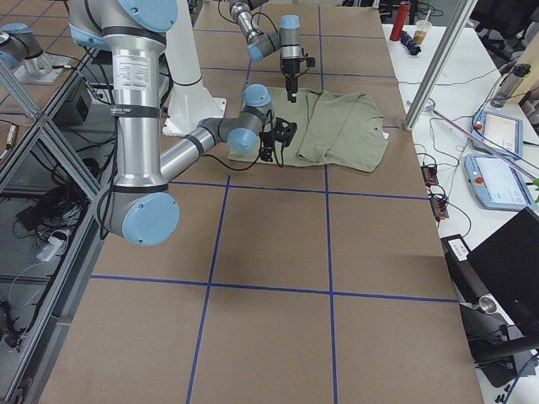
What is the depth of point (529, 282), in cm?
82.0
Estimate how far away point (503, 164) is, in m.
1.415
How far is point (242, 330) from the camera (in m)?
0.940
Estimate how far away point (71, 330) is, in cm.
94.0
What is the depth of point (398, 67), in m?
1.912
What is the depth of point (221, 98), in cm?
154.6
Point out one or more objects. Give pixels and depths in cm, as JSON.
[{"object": "black laptop", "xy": [501, 272], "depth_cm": 89.6}, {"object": "folded dark blue umbrella", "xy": [407, 39], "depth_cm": 203.3}, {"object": "aluminium frame post", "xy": [461, 14], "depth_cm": 102.3}, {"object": "red cylindrical bottle", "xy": [401, 18], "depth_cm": 195.8}, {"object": "long reacher grabber tool", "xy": [430, 108], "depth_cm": 167.9}, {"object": "iced coffee cup", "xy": [420, 30], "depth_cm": 203.1}]
